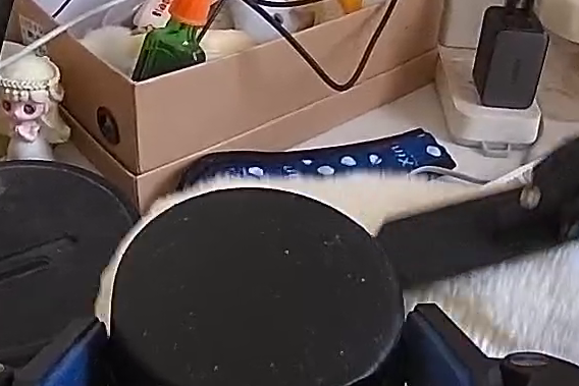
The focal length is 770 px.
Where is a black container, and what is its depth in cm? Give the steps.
Position in the image: (255, 310)
Opposite edges: (109, 365), (399, 365)
Size in the image = 399 - 109 = 290 px
Actual size: about 4.8 cm
Distance = focal length * actual size / size in the image = 770 * 4.8 / 290 = 12.7 cm
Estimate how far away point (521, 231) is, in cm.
16.4
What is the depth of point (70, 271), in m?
0.39
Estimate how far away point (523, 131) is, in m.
0.53
